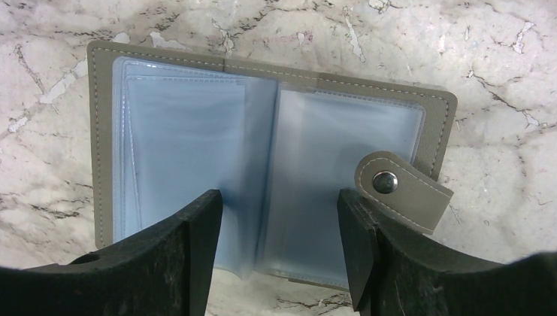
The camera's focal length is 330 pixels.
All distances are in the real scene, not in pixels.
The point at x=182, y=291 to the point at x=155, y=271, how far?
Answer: 2.1 cm.
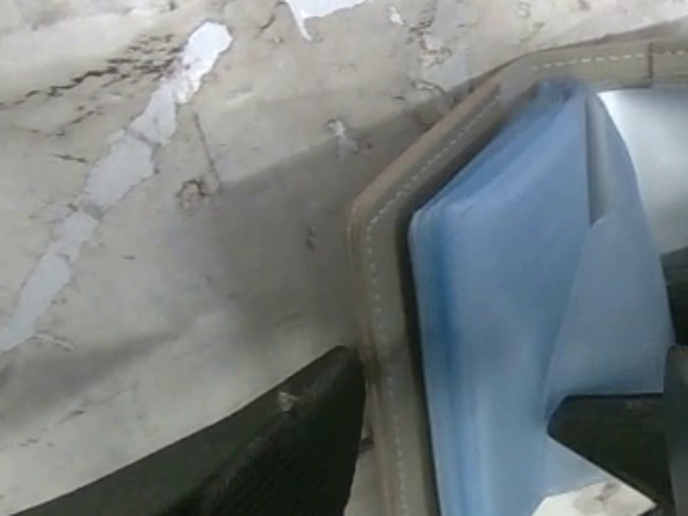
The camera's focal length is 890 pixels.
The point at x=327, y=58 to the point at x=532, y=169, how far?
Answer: 4.3 cm.
